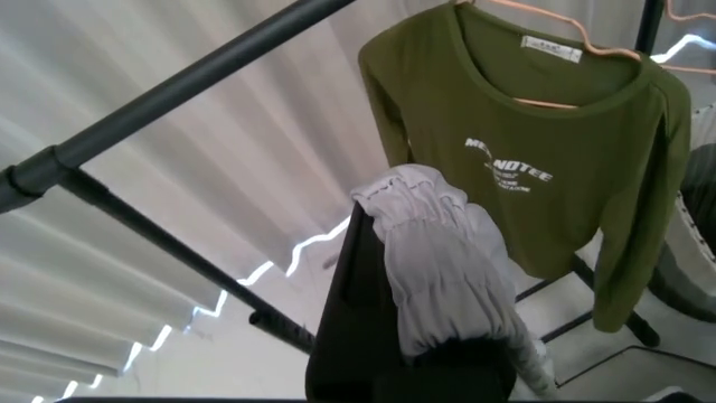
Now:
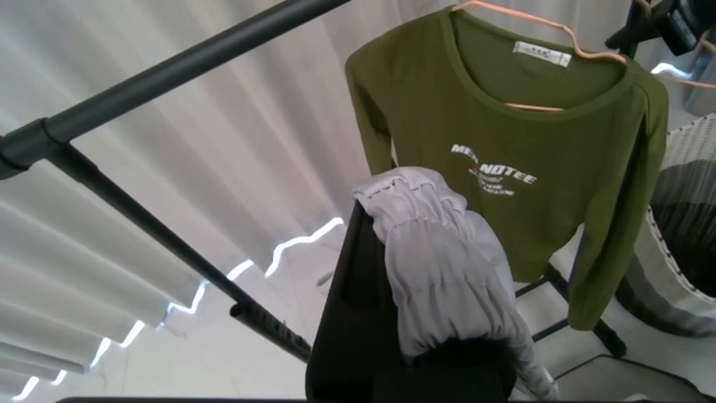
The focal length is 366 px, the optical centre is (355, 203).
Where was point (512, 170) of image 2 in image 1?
[527, 167]
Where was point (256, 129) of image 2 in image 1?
[268, 132]
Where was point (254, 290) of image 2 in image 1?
[274, 292]
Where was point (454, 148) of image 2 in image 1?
[468, 142]
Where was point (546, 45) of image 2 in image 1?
[555, 40]
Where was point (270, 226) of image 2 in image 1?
[287, 226]
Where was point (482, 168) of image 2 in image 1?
[496, 163]
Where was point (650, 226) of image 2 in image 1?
[681, 212]
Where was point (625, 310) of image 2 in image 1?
[658, 299]
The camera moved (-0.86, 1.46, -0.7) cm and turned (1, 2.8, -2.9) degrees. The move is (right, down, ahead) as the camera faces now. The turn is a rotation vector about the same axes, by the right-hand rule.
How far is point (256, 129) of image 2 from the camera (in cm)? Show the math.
Same point in image 1: (268, 132)
Lens distortion: small
Corrected for the turn = (268, 132) rotated by (-1, -2.8, 2.9) degrees = (253, 133)
Disparity in y = 133 − 129 = 4 px, too small to triangulate
Estimated depth ≈ 115.9 cm
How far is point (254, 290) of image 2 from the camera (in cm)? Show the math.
Same point in image 1: (274, 292)
Lens distortion: small
Corrected for the turn = (274, 292) rotated by (-1, -2.8, 2.9) degrees = (250, 295)
Disparity in y = 295 − 290 = 5 px, too small to triangulate
Estimated depth ≈ 152.2 cm
